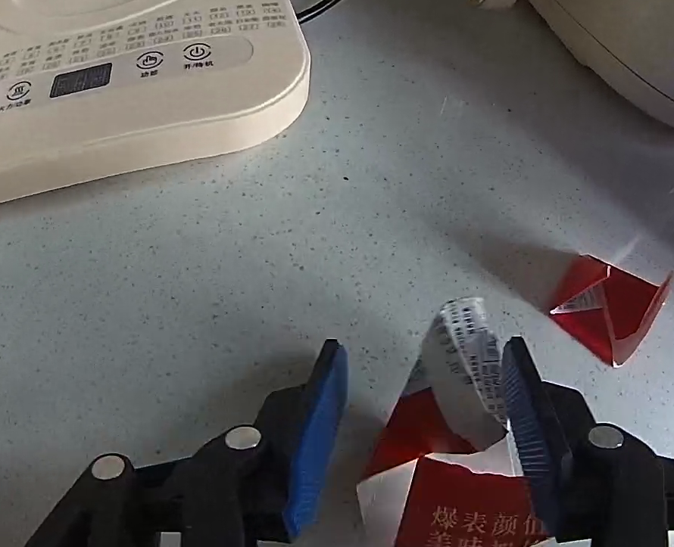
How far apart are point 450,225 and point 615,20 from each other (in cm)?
15.5

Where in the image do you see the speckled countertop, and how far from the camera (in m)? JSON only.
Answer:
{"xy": [120, 325], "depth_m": 0.129}

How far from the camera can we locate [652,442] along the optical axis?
0.13 metres

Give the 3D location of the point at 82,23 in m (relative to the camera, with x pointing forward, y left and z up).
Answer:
(0.153, 0.112, 0.099)

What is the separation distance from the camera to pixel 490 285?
151 mm

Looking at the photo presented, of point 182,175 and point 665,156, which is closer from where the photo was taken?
point 182,175

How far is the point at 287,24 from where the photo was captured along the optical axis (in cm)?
16.1

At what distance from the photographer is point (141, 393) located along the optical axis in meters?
0.12

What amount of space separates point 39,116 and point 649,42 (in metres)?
0.27

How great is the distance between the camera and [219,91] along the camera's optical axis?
140 mm

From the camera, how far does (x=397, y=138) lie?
0.18 meters

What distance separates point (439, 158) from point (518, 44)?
0.12m

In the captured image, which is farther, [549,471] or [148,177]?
[148,177]

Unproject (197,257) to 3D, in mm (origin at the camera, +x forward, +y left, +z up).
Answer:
(143, 44, 4)

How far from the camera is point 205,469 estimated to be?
73 millimetres

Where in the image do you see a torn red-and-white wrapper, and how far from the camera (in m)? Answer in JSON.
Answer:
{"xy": [460, 477], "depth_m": 0.104}

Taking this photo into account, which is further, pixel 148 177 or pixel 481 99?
pixel 481 99

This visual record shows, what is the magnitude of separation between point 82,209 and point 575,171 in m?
0.20

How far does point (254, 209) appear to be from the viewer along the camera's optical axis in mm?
154
